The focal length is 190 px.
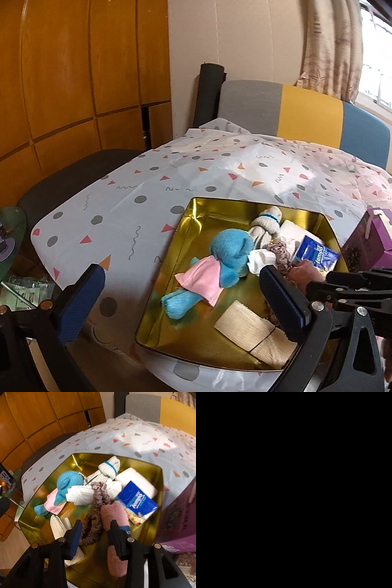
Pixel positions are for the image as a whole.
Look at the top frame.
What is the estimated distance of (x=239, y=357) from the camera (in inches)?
5.98

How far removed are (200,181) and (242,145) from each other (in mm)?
311

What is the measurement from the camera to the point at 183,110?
1.443 metres

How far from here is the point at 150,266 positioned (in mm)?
277

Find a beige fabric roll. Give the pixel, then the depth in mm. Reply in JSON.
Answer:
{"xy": [246, 326], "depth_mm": 166}

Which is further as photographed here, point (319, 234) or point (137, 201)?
point (137, 201)

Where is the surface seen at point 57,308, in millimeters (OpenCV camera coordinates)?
(-60, 48, 52)

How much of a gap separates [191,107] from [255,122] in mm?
640

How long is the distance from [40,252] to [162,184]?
0.360 metres

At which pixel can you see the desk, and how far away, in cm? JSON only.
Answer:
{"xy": [213, 169], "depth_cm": 55.0}

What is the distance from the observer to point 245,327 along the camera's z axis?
6.55 inches

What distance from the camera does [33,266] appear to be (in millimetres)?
614

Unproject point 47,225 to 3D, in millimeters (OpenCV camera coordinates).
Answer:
(-372, 67, 351)

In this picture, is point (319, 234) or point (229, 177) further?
point (229, 177)

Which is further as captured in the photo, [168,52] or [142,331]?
[168,52]

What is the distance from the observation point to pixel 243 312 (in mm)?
175

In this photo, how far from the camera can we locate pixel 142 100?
3.728 ft

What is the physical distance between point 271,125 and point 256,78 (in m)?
0.441

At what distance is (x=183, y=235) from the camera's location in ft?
1.033
